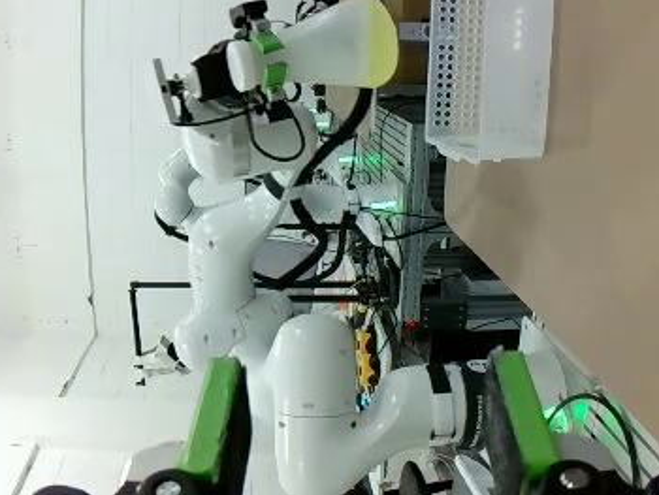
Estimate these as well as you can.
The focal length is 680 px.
Prompt: Depth reading at the spot at column 142, row 211? In feet, please.
Response: 16.0

Prompt: Depth reading at the spot at column 313, row 369? In feet, please.
Response: 2.8

Prompt: Depth reading at the spot at column 17, row 192? In feet, please.
Response: 15.1

Prompt: Depth reading at the spot at column 264, row 128? In feet, please.
Response: 2.7

Prompt: Depth reading at the spot at column 641, row 305? In feet, please.
Response: 1.6

